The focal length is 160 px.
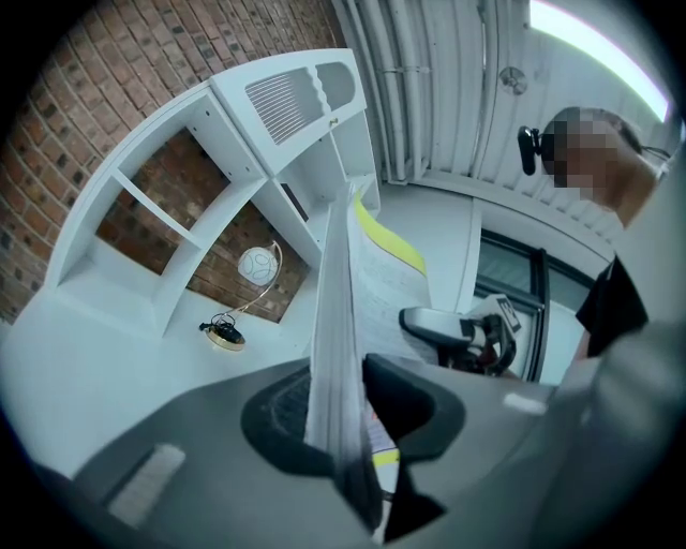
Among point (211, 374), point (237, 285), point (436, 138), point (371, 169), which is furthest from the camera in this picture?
point (436, 138)

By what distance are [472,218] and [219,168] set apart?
1.982 m

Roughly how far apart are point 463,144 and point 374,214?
1.327 metres

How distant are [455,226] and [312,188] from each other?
133.7 cm

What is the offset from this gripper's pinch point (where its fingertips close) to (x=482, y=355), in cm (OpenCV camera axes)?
(15.6, 4.6, 3.9)

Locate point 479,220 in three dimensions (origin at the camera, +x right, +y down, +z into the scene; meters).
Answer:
(1.335, -0.539, 1.316)

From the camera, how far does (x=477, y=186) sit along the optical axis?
4.494ft

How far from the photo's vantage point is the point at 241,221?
2.129ft

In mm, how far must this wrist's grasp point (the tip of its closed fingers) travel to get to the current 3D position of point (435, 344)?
112

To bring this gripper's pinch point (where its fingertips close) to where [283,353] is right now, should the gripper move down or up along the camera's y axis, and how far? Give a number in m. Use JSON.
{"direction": "down", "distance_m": 0.371}

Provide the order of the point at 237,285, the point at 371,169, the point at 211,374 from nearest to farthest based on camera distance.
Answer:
1. the point at 211,374
2. the point at 237,285
3. the point at 371,169

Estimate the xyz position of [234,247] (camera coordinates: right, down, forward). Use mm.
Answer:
(-524, -124, 658)

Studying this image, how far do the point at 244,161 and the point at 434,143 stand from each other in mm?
1915

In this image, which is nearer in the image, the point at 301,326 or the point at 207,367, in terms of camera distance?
the point at 207,367

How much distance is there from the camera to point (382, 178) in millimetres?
1781

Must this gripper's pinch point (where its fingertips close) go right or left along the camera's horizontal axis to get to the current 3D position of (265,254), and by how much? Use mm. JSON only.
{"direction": "left", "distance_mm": 288}

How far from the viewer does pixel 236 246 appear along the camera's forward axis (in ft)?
2.189

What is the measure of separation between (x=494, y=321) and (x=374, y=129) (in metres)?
1.796

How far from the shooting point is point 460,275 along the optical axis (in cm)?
115.8

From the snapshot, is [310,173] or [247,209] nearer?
[247,209]

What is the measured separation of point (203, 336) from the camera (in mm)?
415

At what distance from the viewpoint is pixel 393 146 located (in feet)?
4.180

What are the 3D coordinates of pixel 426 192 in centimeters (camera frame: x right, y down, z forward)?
(91.0, -93.9, 164.0)

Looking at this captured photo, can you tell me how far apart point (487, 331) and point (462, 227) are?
5.223ft

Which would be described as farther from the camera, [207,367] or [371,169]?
[371,169]

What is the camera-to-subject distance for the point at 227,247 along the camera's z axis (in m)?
0.629

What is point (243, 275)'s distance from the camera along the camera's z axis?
19.31 inches
